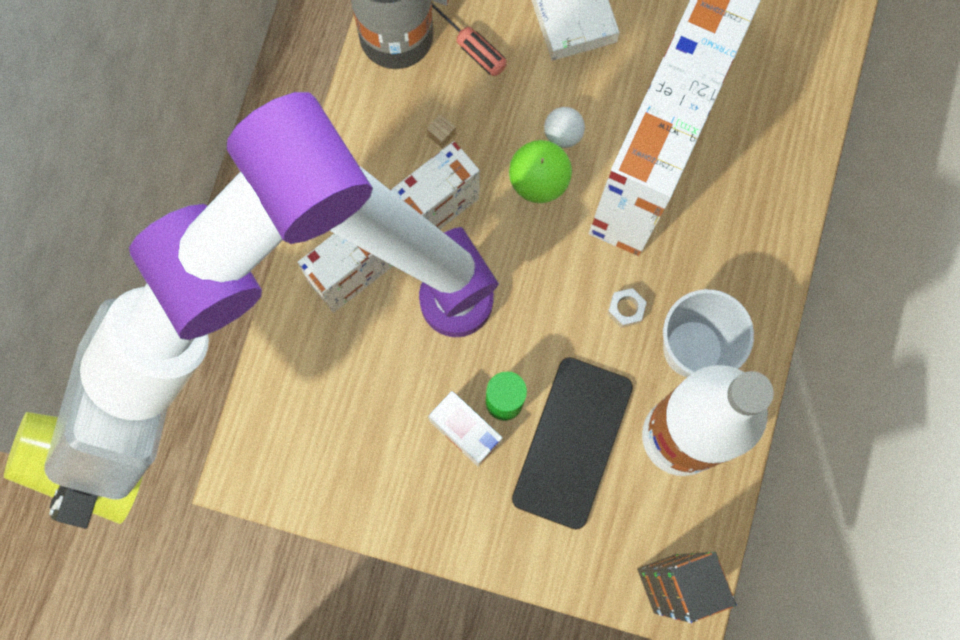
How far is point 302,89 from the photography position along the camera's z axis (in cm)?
216.3

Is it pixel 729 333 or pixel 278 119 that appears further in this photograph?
pixel 729 333

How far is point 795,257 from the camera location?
1.221 metres

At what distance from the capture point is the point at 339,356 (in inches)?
47.17

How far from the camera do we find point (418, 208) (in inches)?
44.61

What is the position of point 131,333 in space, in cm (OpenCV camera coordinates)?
(-21.1, 0.8, 75.5)

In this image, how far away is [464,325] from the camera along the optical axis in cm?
116.9

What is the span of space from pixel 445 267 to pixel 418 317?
25.6 cm

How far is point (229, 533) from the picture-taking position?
2014mm

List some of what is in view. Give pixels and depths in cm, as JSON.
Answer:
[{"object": "screwdriver", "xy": [478, 48], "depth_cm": 123.8}]

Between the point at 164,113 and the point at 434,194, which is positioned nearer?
the point at 434,194

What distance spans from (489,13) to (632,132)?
306mm

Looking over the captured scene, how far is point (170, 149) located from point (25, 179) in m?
0.469

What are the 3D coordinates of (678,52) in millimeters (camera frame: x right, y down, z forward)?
(167, -225, 1047)

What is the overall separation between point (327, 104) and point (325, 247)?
0.195 meters

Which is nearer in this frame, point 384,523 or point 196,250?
point 196,250

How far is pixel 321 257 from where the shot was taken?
112.3 centimetres

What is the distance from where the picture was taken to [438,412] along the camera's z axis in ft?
3.747
